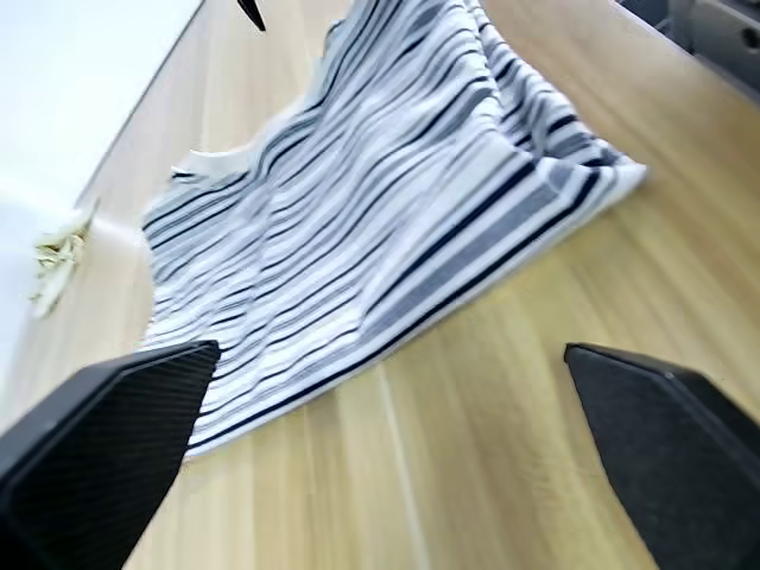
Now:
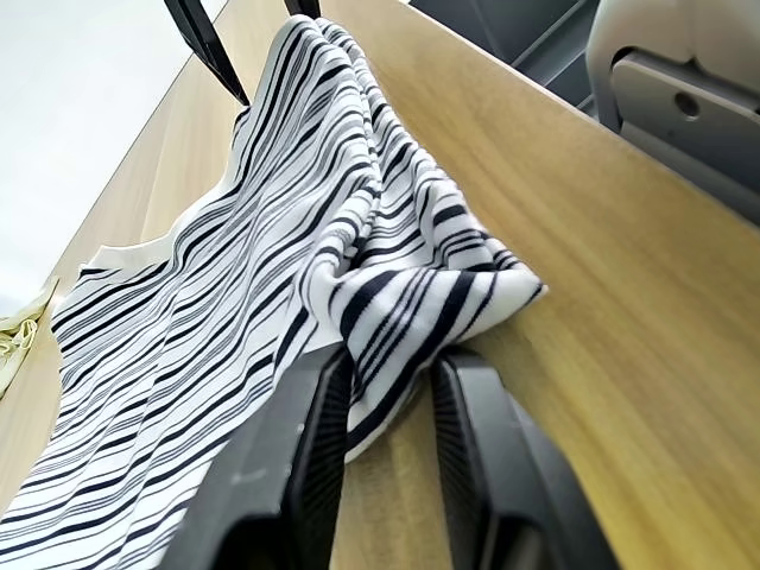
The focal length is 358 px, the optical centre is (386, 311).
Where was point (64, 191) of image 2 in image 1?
[95, 109]
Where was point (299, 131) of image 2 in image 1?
[400, 45]
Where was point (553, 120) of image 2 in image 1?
[644, 43]
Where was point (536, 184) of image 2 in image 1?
[626, 95]
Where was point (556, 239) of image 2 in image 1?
[641, 138]
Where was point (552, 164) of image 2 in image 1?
[642, 79]
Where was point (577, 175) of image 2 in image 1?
[663, 88]
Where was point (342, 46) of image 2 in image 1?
out of view
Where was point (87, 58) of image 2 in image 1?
out of view
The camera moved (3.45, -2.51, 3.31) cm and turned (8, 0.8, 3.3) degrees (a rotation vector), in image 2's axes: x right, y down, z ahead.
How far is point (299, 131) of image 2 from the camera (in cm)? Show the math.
Same point in image 1: (400, 45)
Lens distortion: small
Corrected for the turn = (400, 45) rotated by (-8, -0.8, -3.3) degrees = (381, 116)
Shift in x = 381 − 299 = 82 px
Pixels from centre = 381 − 386 = -5 px
Depth = (focal length × move right − pixels from centre × move ahead) / shift = (358 × 3.45 − (-5) × 3.31) / 82 = (1235.1 − (-16.55)) / 82 = 1251.65 / 82 = 15.3 cm
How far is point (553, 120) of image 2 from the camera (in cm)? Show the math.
Same point in image 1: (644, 43)
Lens distortion: small
Corrected for the turn = (644, 43) rotated by (-8, -0.8, -3.3) degrees = (601, 104)
Shift in x = 601 − 553 = 48 px
Pixels from centre = 601 − 386 = 215 px
Depth = (focal length × move right − pixels from centre × move ahead) / shift = (358 × 3.45 − 215 × 3.31) / 48 = (1235.1 − 711.65) / 48 = 523.45 / 48 = 10.9 cm
